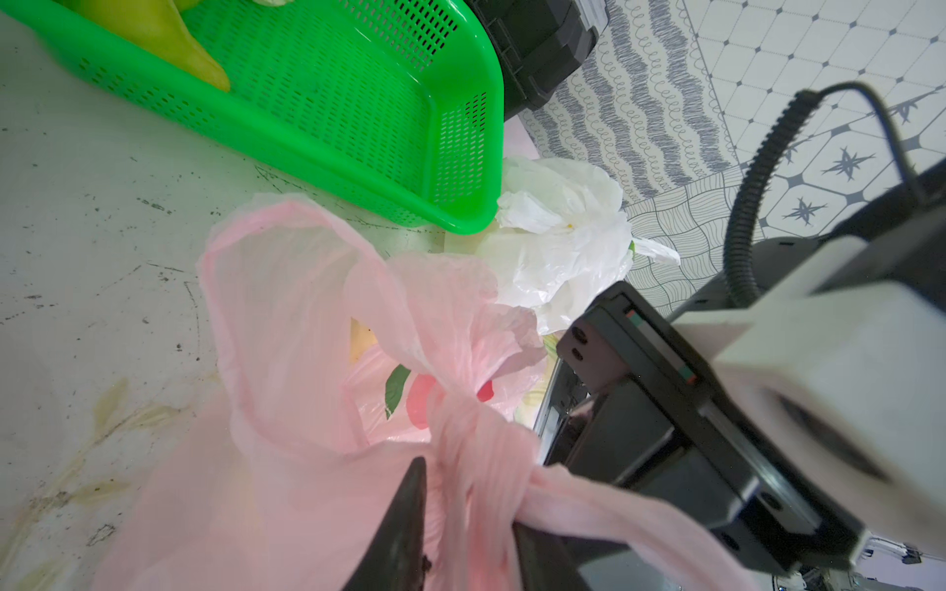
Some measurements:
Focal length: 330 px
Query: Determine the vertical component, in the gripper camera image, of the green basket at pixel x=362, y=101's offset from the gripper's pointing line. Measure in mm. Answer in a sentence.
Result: In the tool frame, the up-or-down offset from the tool line to the green basket at pixel x=362, y=101 is 94 mm up.
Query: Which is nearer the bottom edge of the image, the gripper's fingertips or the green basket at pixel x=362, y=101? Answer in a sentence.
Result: The gripper's fingertips are closer to the bottom edge than the green basket at pixel x=362, y=101.
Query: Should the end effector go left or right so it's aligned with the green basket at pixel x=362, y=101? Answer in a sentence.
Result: In the photo, the green basket at pixel x=362, y=101 is found to the left of the gripper.
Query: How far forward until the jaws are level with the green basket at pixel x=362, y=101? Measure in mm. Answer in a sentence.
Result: In the pointing direction, the distance still to close between the jaws and the green basket at pixel x=362, y=101 is 363 mm.
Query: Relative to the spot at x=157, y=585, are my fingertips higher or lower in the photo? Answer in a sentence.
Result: The fingertips are higher in the photo.
